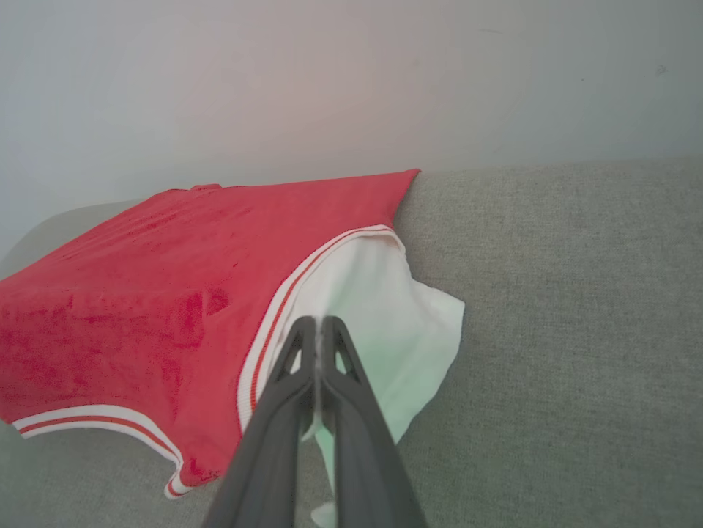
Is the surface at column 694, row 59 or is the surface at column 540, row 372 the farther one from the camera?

The surface at column 694, row 59

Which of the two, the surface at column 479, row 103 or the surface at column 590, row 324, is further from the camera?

The surface at column 479, row 103

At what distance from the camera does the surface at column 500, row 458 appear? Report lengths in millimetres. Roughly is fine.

174 millimetres

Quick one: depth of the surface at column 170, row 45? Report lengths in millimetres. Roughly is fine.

401 millimetres

